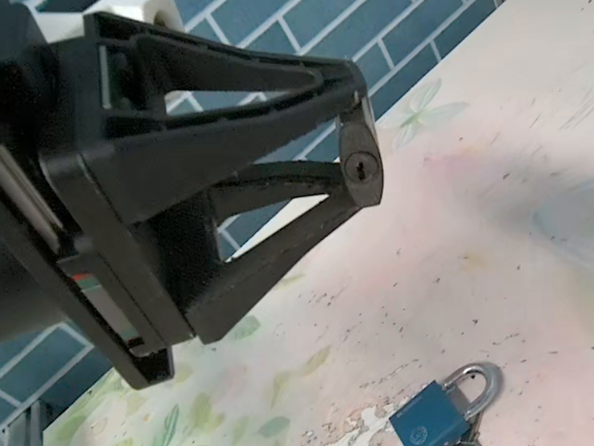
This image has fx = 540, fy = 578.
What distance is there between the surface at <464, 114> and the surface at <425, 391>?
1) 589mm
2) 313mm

2

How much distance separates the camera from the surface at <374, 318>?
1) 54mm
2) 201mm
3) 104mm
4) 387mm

4

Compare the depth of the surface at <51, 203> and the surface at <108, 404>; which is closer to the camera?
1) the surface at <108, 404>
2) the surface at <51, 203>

2

